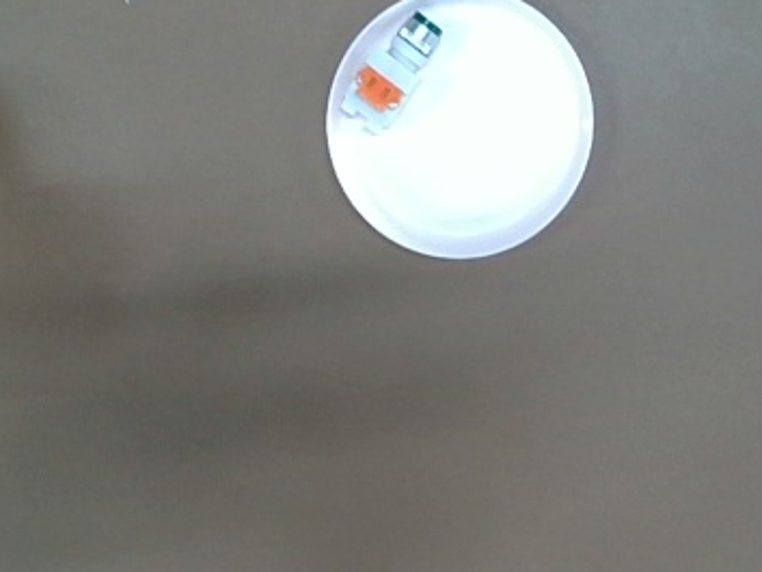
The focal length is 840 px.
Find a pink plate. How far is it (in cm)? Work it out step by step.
Position in the image: (478, 169)
Edges: (327, 124), (592, 124)
Apparent size = 592 - 327 = 265 px
Physical size ≈ 18.5 cm
Depth = focal length * physical size / apparent size = 840 * 18.5 / 265 = 58.6 cm
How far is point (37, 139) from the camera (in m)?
0.63
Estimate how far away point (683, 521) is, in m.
0.64
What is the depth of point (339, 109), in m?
0.59
